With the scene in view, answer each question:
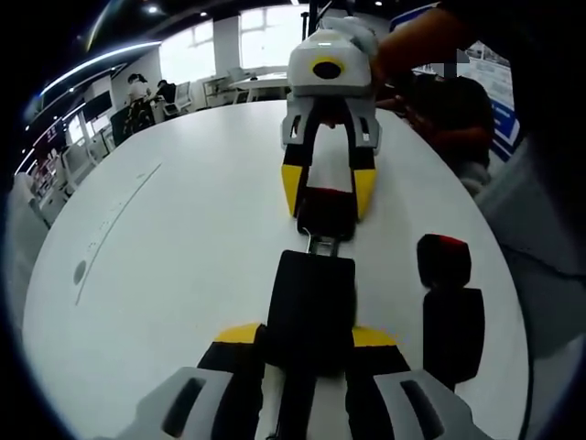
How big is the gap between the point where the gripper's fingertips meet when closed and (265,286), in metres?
0.048

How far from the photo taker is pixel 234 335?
8.6 centimetres

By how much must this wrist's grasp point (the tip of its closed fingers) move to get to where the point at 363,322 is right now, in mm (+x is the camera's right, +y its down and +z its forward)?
(40, 4, 11)

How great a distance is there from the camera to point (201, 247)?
0.166 m

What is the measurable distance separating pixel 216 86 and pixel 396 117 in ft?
15.001

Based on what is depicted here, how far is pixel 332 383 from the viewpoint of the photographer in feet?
0.327

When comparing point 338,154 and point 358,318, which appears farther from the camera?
point 338,154

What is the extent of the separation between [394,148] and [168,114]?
4.321m

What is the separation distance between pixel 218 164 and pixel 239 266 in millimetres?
187

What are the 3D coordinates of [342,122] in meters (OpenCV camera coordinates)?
(0.049, -0.138, 0.205)

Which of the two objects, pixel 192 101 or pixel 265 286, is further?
pixel 192 101

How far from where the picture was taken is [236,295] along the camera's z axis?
5.47 inches

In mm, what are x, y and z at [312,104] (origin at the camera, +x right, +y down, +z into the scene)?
(10, -133, 165)

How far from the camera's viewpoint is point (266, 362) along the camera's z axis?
9.6 centimetres

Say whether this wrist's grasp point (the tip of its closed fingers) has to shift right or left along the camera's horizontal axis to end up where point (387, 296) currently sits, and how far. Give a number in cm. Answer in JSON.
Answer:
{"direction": "right", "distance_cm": 6.4}

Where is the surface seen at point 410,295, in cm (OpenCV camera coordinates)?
(8.9, 5.0, 13.8)

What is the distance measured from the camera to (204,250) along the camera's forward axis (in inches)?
6.48

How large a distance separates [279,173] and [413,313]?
215 millimetres

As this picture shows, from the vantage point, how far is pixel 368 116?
0.157 metres

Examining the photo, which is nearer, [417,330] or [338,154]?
[417,330]

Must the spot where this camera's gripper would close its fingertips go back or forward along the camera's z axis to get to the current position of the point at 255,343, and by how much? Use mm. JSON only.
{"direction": "back", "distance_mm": 35}

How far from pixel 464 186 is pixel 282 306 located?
0.360 metres

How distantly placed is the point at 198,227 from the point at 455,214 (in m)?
0.318

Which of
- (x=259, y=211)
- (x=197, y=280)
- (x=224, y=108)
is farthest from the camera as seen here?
(x=224, y=108)

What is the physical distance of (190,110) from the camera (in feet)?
10.033

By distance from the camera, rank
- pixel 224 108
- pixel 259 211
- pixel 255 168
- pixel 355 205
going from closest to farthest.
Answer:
1. pixel 355 205
2. pixel 259 211
3. pixel 255 168
4. pixel 224 108

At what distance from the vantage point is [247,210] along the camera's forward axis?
19.7 centimetres
